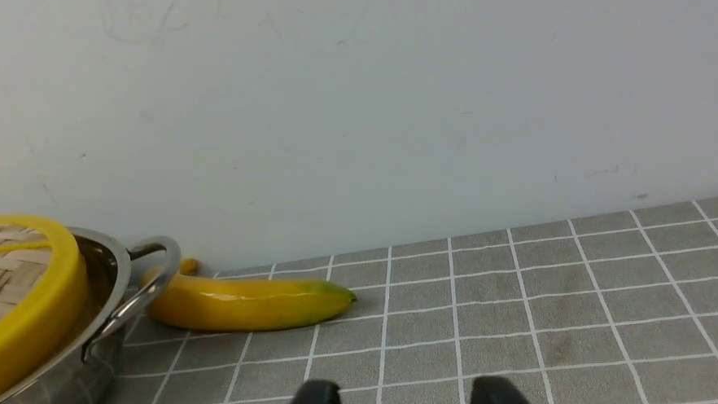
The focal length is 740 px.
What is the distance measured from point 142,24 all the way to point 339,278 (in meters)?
0.235

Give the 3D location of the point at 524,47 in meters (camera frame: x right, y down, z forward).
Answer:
(0.121, -0.112, 0.542)

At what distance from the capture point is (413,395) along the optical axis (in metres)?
0.426

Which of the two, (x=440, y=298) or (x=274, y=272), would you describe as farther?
(x=274, y=272)

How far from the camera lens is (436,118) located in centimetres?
56.9

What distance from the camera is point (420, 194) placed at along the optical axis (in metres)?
0.597

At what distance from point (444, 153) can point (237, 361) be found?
0.226m

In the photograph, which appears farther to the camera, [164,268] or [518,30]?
[518,30]

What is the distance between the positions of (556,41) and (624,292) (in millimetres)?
188

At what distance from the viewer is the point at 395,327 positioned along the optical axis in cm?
49.4

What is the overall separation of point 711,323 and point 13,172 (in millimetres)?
523

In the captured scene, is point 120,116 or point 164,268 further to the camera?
point 120,116

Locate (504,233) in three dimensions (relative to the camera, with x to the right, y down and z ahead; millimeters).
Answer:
(117, 25, 592)

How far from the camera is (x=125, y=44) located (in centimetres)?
55.4

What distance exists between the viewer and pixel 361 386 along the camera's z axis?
1.456ft

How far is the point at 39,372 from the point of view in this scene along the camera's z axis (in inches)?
15.11

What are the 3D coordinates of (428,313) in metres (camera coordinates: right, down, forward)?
(0.048, 0.077, 0.504)

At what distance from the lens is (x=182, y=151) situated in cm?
58.9

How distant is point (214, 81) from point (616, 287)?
0.326 m

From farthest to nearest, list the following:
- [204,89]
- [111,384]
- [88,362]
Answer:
[204,89] → [111,384] → [88,362]

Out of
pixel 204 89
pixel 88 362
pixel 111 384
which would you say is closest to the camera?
pixel 88 362

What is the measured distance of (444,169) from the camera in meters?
0.587

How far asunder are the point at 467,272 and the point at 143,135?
272 millimetres
